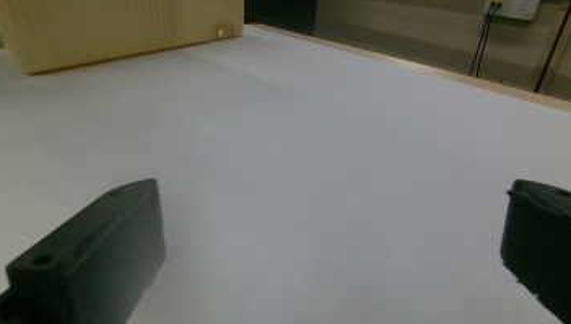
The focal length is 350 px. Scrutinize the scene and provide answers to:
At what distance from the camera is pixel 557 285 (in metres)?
0.07

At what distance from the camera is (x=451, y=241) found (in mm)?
207

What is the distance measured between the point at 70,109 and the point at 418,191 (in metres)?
0.34

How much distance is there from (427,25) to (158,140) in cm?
142.6

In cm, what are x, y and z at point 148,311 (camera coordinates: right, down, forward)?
(-6.6, 7.3, 17.3)

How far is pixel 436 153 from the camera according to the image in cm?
29.1

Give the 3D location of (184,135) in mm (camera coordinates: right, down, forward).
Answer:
(-89, -23, 319)

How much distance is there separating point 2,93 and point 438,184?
45.8 cm

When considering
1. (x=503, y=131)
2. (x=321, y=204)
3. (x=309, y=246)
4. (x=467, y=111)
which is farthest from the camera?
(x=467, y=111)

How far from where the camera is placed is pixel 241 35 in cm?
61.5

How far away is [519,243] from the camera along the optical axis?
0.270 ft

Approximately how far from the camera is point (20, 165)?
0.927 feet

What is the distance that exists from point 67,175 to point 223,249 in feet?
0.49

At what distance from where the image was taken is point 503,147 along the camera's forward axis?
300 millimetres

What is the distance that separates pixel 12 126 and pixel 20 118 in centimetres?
1.8

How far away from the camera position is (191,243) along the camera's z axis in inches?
8.29

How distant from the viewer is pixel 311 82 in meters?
0.43

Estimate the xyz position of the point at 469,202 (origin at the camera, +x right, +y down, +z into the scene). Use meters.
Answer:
(0.127, 0.028, 0.238)

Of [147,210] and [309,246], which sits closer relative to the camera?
[147,210]

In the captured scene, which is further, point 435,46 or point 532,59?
point 435,46

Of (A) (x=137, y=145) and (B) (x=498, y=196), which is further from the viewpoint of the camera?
(A) (x=137, y=145)

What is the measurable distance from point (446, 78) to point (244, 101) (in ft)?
0.85

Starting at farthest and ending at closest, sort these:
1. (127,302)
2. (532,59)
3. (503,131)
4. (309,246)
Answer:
(532,59)
(503,131)
(309,246)
(127,302)
